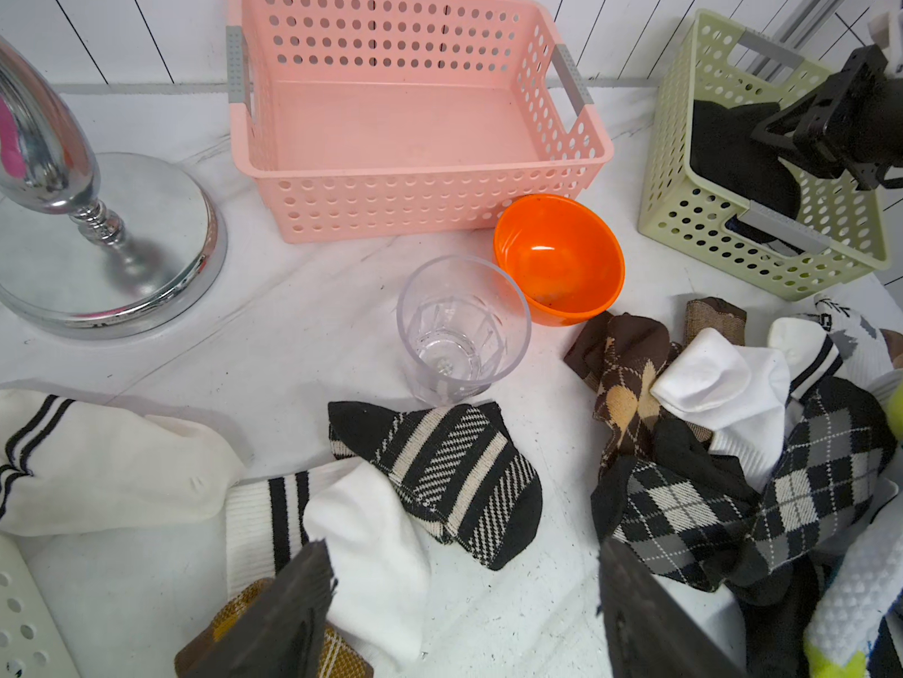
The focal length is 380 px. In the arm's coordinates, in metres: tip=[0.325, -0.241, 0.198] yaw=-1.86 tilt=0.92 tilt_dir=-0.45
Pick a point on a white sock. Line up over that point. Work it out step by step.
White sock: at (377, 529)
Spot straight below the gripper: (398, 539)
Error right in the image: about -0.013 m
Error up in the image: about 0.005 m
Image right, in the arm's axes = (cos(yaw), sin(yaw)) = (cos(-1.86), sin(-1.86)) = (-0.285, -0.958)
Image up, in the arm's axes = (-sin(yaw), cos(yaw)) = (0.958, -0.285)
Move = error right * image right + error up * image up = -0.013 * (-0.285, -0.958) + 0.005 * (0.958, -0.285) = (0.008, 0.011) m
New position = tip + move = (0.325, -0.241) + (0.008, 0.011) = (0.333, -0.230) m
Length of the move = sqrt(0.008^2 + 0.011^2) = 0.014 m
Lined up already (within 0.02 m)? 0.014 < 0.02, so yes
